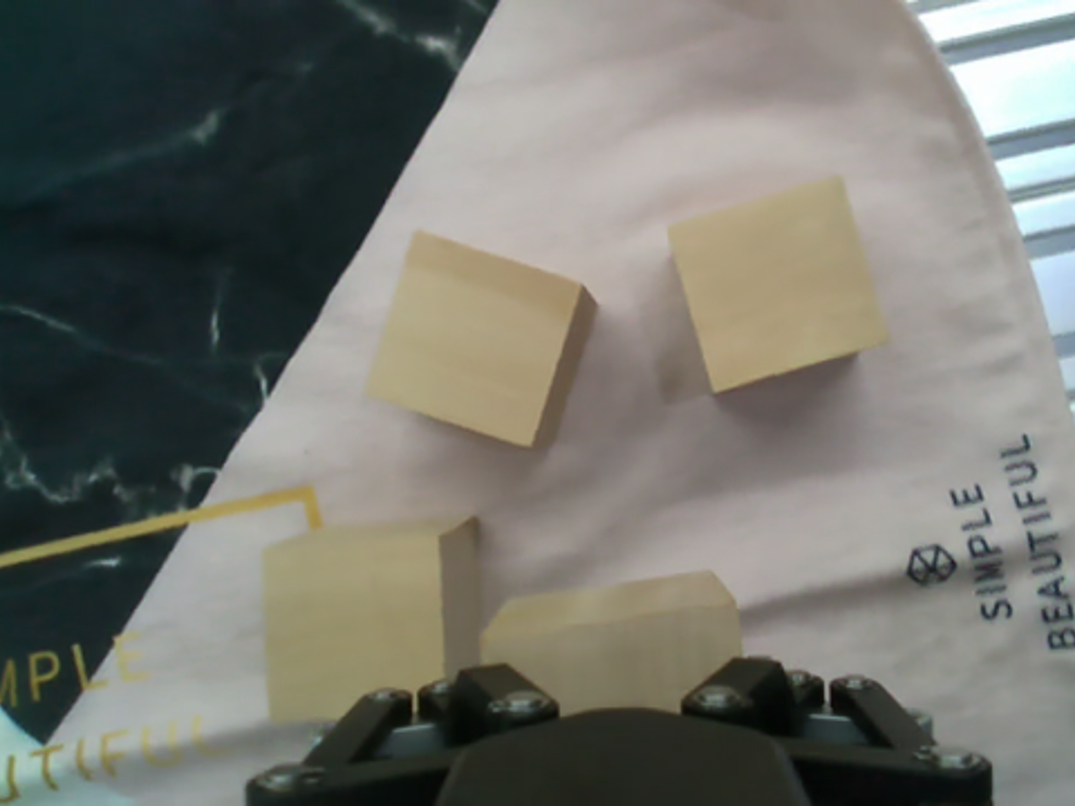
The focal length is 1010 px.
Q: If the light-tan wooden cube at (370, 585) were knocked directly away from the block at (773, 269), would it slide toward the left or right edge of the picture?
A: left
Q: If the light-tan wooden cube at (370, 585) must end up exactly halfway across the photo, which way does it travel, right or left?
A: right
Q: Is the block at (773, 269) more or less of a hazard to an arm working on the left side of the view than to one on the right?
A: less
